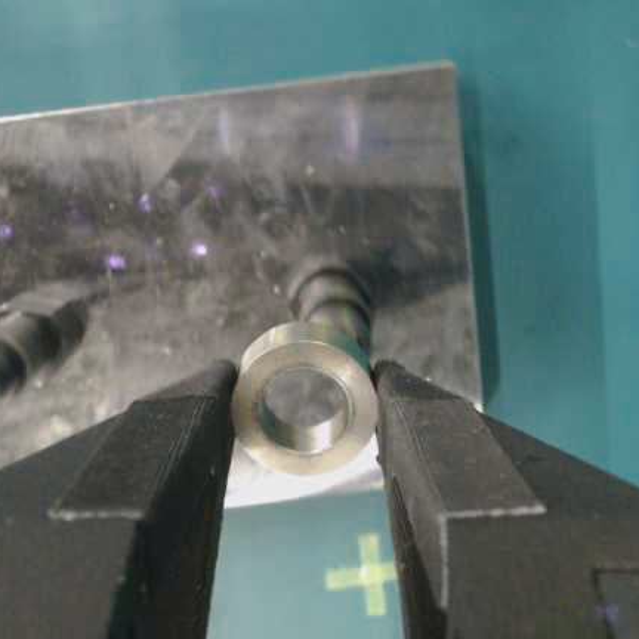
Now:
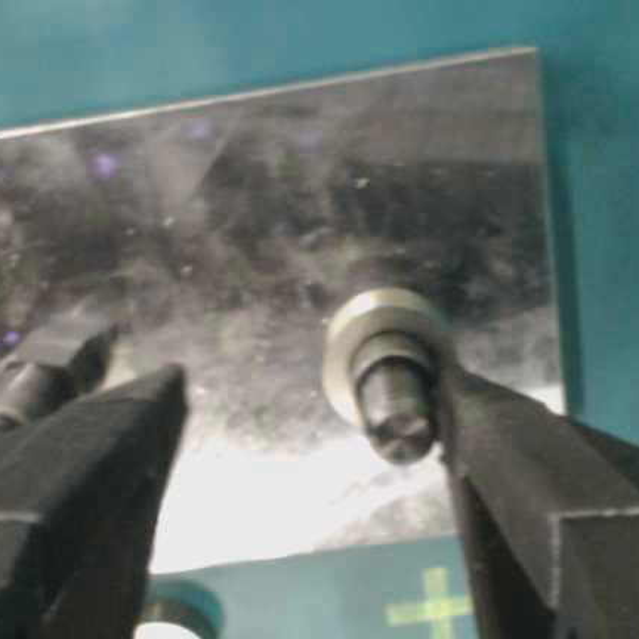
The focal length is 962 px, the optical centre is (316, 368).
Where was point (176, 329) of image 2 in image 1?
[148, 293]
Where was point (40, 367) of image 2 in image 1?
[27, 314]
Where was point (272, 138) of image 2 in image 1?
[235, 129]
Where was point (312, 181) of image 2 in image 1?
[267, 168]
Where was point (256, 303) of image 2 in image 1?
[218, 273]
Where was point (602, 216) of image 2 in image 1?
[513, 216]
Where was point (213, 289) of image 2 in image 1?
[181, 259]
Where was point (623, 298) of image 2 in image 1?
[531, 288]
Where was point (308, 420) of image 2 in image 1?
hidden
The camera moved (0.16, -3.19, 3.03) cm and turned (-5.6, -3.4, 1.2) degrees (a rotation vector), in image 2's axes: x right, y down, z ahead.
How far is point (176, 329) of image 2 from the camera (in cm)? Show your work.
Match in image 1: (148, 293)
Lens distortion: small
Corrected for the turn = (148, 293) rotated by (5.6, 3.4, -1.2) degrees = (202, 201)
Shift in y = 201 - 329 = -128 px
Pixels from centre = 201 - 368 = -167 px
Depth = (focal length · move down - pixels from centre · move ahead) / shift = (962 · (-3.19) - (-167) · 3.03) / (-128) = (-3068.78 - (-506.01)) / (-128) = -2562.77 / (-128) = 20.0 cm
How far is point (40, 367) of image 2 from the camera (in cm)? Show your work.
Match in image 1: (27, 314)
Lens distortion: small
Corrected for the turn = (27, 314) rotated by (5.6, 3.4, -1.2) degrees = (84, 226)
Shift in y = 226 - 367 = -141 px
Pixels from centre = 226 - 368 = -142 px
Depth = (focal length · move down - pixels from centre · move ahead) / shift = (962 · (-3.19) - (-142) · 3.03) / (-141) = (-3068.78 - (-430.26)) / (-141) = -2638.52 / (-141) = 18.7 cm
